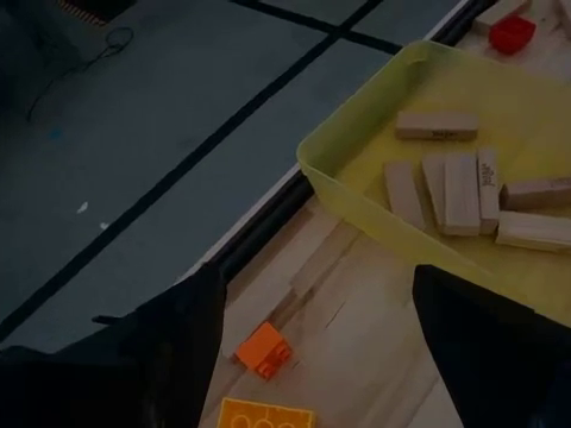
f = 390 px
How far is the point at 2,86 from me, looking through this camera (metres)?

Approx. 2.46m

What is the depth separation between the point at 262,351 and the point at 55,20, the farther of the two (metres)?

Approx. 2.09m

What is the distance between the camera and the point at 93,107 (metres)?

Approx. 2.12m

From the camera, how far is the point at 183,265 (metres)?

Approx. 1.41m

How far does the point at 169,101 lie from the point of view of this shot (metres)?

Approx. 1.99m

